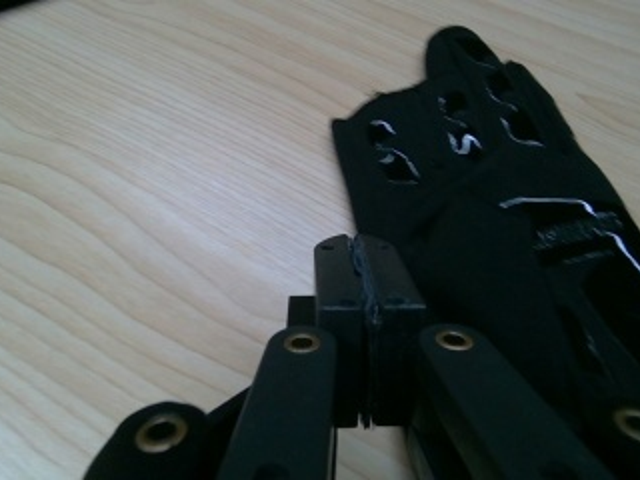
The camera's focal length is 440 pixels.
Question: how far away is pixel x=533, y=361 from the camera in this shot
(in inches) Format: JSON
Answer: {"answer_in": 4.0}

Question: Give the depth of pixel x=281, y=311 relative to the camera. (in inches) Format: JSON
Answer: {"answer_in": 5.8}

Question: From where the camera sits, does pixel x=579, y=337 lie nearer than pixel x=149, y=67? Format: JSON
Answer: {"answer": true}

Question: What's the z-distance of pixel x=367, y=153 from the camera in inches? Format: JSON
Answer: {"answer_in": 6.6}

